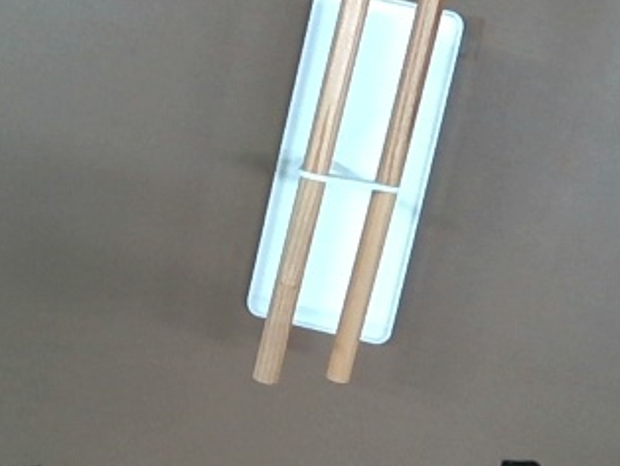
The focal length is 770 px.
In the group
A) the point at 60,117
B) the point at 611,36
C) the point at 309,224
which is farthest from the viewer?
the point at 60,117

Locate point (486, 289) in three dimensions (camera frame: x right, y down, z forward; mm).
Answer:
(126, 40, 548)

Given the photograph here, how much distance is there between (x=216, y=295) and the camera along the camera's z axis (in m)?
0.563

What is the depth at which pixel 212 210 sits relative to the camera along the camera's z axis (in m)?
0.555

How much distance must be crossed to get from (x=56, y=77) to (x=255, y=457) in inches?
12.33

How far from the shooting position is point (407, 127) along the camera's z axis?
43.8 cm

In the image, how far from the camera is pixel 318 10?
20.75 inches

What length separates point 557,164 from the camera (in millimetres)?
533

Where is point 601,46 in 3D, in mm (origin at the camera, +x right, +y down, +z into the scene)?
(203, -130, 520)

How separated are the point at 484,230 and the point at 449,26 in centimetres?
14.5

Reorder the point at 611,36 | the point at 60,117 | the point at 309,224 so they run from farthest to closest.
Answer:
the point at 60,117
the point at 611,36
the point at 309,224

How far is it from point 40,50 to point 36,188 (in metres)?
0.100

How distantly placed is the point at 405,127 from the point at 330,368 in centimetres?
14.9

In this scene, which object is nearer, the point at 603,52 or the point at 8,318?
the point at 603,52

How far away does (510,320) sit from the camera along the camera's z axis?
0.550 meters

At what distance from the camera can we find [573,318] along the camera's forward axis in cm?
54.6

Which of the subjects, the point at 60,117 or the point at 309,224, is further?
the point at 60,117

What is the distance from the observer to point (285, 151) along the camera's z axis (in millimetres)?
542

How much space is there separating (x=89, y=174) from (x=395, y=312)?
9.57 inches

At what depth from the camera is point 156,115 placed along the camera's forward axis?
54.8cm

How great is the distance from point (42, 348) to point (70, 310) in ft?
0.118

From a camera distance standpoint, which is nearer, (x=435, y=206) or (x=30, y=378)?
(x=435, y=206)

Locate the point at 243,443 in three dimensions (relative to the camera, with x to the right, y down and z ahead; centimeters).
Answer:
(-4.9, 15.5, 57.6)
